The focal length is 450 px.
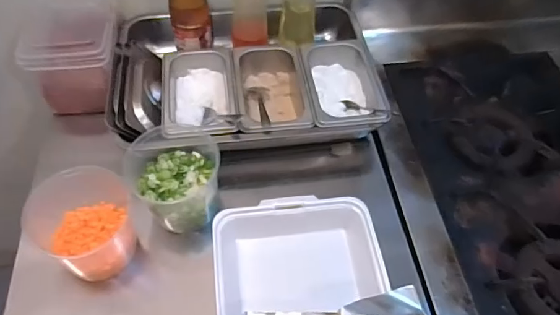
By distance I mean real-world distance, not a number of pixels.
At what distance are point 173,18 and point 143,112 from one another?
16.2cm

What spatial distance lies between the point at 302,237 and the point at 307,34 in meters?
0.341

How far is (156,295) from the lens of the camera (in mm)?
553

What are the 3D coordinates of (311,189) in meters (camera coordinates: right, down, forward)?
(0.045, 0.046, 0.652)

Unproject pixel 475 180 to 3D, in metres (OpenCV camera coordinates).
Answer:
(0.284, 0.033, 0.667)

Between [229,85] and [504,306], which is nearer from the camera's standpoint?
[504,306]

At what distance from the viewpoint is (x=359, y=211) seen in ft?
1.890

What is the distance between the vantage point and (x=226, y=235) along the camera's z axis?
0.557m

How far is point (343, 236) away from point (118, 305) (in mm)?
288

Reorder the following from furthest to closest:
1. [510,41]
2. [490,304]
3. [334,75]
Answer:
[510,41] → [334,75] → [490,304]

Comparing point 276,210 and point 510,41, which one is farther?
point 510,41

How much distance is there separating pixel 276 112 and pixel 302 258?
25.1 cm

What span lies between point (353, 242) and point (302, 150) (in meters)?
0.172

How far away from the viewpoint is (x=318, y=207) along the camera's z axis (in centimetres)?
58.4

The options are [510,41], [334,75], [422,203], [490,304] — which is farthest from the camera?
[510,41]

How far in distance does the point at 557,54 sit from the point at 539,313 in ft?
1.567

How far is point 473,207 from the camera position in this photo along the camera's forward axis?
64.6 centimetres

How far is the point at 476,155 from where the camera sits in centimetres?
71.2

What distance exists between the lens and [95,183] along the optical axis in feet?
1.941

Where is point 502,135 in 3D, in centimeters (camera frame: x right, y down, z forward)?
(37.3, -3.7, 77.1)

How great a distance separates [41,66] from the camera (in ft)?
2.071

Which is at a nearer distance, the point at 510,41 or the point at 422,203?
the point at 422,203

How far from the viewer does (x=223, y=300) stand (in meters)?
0.513
